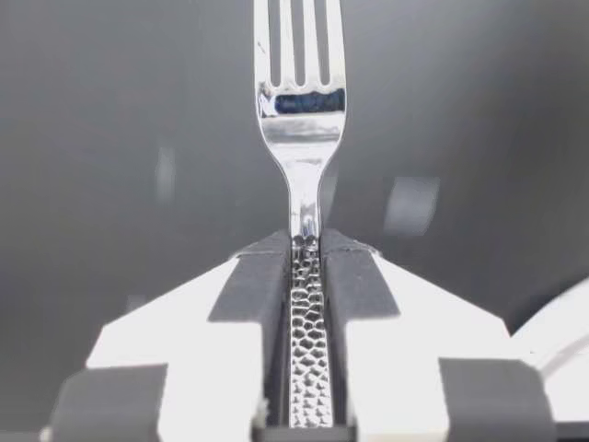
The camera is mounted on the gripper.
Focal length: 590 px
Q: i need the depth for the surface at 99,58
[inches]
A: ~13.0 inches
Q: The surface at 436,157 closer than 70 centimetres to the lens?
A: yes
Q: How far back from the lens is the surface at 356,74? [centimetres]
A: ~32.0 centimetres
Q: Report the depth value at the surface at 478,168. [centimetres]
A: ~30.6 centimetres
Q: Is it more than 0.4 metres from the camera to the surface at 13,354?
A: no
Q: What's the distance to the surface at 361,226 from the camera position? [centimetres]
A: ~30.5 centimetres
